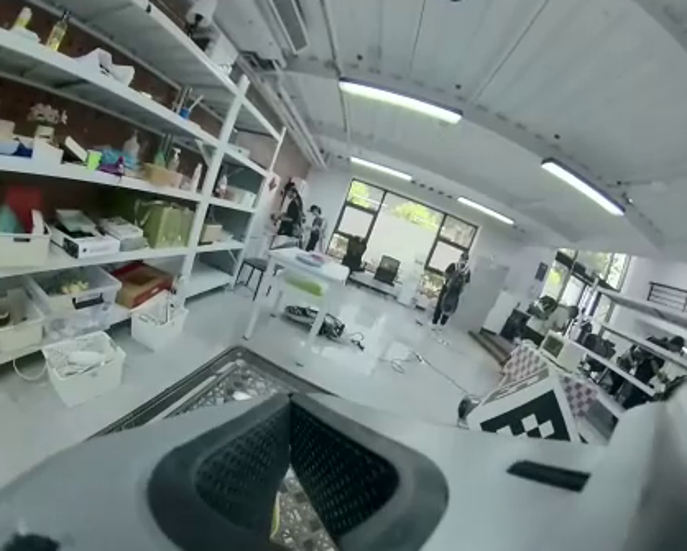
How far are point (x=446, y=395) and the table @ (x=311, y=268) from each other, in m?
1.96

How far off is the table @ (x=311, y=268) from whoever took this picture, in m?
1.82

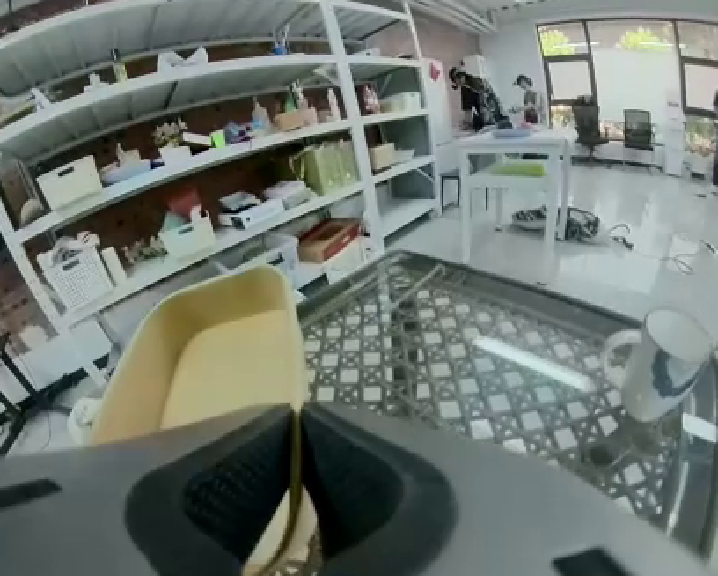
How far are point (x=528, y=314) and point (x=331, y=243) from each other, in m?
1.49

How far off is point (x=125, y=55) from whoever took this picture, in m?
0.87

